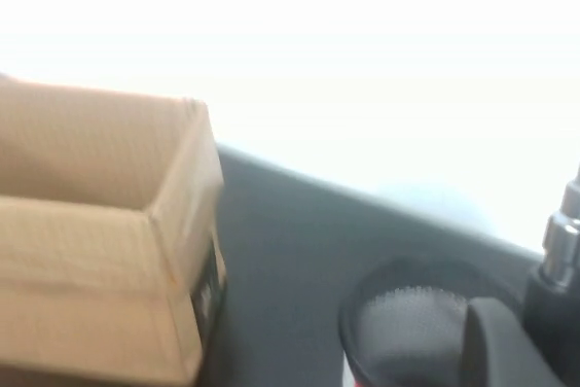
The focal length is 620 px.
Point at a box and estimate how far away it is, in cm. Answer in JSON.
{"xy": [113, 264], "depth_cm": 31.1}
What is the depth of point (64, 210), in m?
0.29
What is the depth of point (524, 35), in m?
0.38
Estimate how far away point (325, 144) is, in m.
0.52
